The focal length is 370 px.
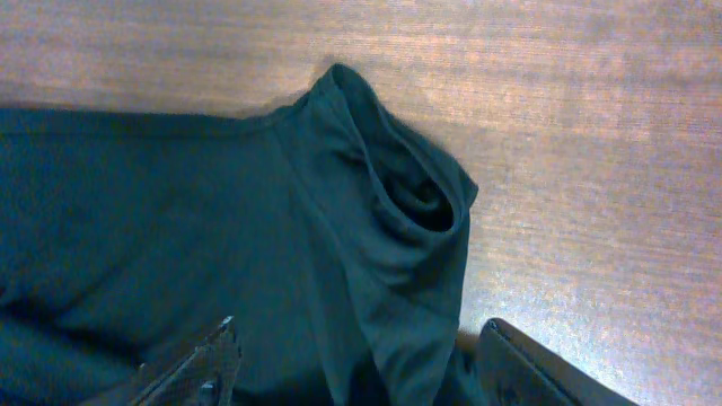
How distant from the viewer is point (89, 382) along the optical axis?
10.62 inches

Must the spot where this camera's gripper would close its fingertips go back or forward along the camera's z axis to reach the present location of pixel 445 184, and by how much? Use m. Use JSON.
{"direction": "forward", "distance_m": 0.146}

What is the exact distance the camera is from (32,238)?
0.957 feet

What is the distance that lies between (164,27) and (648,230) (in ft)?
1.299

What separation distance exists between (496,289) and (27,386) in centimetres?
35.5

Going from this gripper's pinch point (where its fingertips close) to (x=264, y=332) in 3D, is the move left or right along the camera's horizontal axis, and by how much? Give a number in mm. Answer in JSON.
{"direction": "left", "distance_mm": 67}

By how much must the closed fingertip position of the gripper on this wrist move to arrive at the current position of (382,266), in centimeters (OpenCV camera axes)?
(1.8, 1.0, 15.9)

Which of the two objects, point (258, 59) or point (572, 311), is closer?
point (572, 311)

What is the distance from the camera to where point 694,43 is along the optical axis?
255 mm

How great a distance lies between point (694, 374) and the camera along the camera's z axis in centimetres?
23.9

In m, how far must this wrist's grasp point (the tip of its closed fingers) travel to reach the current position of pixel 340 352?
0.173

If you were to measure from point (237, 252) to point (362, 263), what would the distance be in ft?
0.310

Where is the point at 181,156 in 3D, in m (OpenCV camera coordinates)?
(-0.138, -0.036, 0.285)

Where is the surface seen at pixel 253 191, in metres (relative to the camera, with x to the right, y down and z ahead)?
(-0.079, -0.008, 0.276)

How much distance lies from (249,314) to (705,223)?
12.63 inches

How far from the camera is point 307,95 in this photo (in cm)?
27.2

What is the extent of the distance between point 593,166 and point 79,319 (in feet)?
1.306

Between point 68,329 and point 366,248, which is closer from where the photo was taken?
point 366,248

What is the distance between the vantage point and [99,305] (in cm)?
27.8

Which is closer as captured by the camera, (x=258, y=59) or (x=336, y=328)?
(x=336, y=328)

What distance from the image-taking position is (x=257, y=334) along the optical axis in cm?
26.2

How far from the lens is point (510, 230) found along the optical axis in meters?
0.258

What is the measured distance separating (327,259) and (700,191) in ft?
0.853

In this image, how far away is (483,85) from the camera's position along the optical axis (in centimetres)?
26.7

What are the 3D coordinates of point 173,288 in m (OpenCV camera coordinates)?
(-0.138, 0.065, 0.273)
